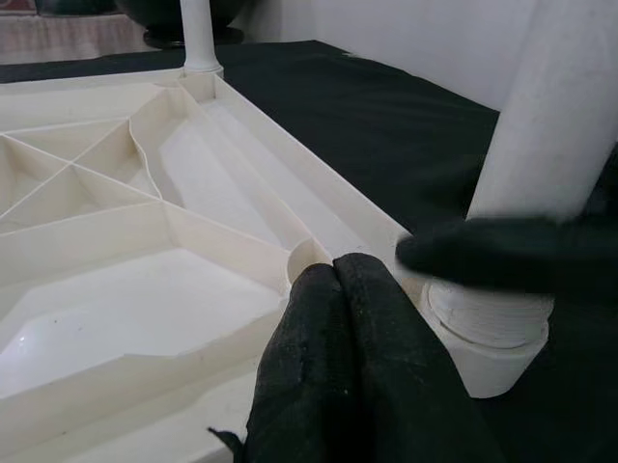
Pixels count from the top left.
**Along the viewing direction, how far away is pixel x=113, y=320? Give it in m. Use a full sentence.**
Measured from the camera, pixel x=113, y=320 is 0.187m away.

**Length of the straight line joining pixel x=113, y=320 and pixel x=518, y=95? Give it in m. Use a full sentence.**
The real-world distance between pixel x=113, y=320 and pixel x=518, y=95 is approximately 0.190m.

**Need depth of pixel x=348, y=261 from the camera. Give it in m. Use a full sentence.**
Judging by eye, pixel x=348, y=261 is 0.089m from the camera.

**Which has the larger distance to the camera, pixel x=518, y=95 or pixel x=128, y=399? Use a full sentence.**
Between pixel x=518, y=95 and pixel x=128, y=399, the object deeper in the scene is pixel x=128, y=399.

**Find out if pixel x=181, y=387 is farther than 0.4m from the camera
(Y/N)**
N

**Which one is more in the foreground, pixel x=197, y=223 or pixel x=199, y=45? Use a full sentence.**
Of pixel x=197, y=223 and pixel x=199, y=45, the shallower in depth is pixel x=197, y=223.

